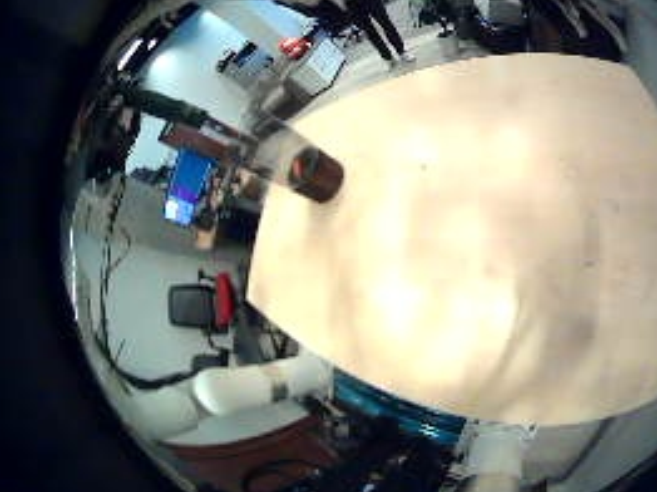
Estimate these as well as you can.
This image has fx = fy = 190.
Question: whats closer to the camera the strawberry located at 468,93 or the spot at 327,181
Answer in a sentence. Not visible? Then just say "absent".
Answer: absent

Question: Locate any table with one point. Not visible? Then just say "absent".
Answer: 495,234

